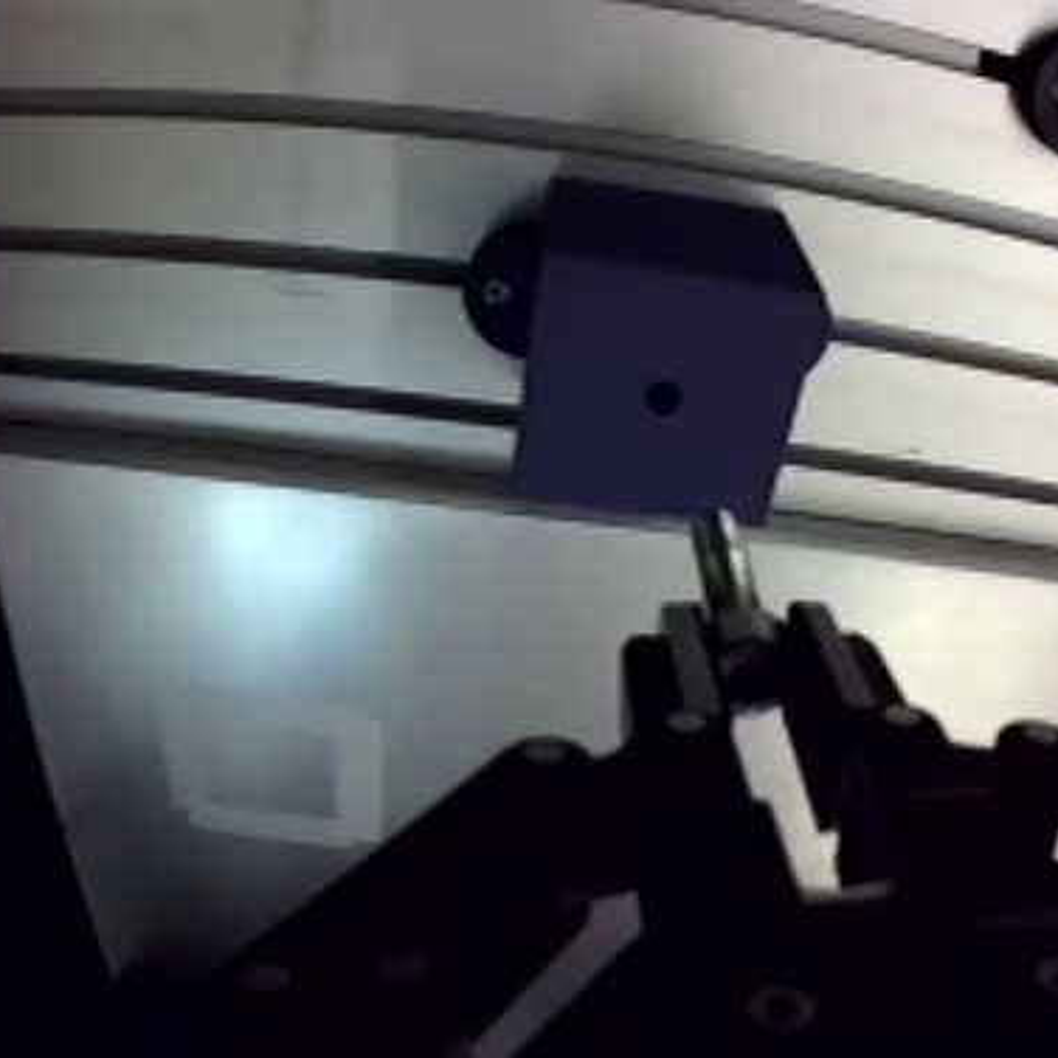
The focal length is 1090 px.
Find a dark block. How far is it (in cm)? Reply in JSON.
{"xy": [682, 313], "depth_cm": 27.2}
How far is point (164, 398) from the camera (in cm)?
36.9
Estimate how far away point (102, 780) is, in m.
0.47
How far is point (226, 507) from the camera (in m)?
0.38
